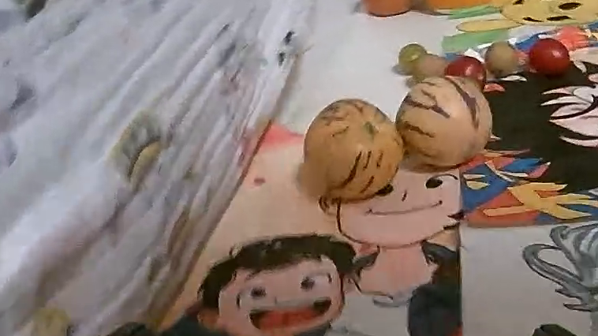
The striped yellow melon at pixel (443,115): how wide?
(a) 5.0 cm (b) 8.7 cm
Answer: (a)
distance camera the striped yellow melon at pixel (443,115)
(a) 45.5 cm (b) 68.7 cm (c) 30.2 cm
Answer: (c)
